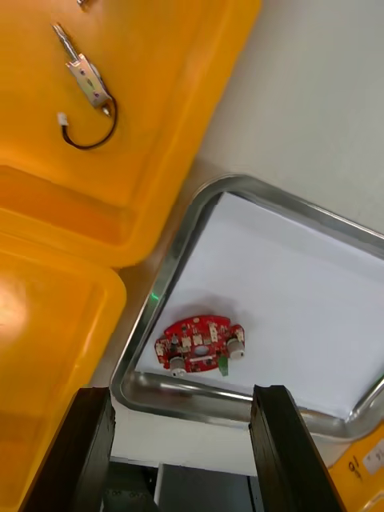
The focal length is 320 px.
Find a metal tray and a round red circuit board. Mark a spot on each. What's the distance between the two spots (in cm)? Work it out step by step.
Metal tray: at (131, 388), depth ≈ 32.3 cm
Round red circuit board: at (194, 344), depth ≈ 31.6 cm
Offset in the image plane ≈ 8.0 cm
Depth offset = 32.3 - 31.6 = 0.7 cm
Straight-line distance = √(offset in the image plane² + depth offset²) = √(8.0² + 0.7²) = 8.0 cm
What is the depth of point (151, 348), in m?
0.323
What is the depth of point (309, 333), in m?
0.345
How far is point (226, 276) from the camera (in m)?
0.299
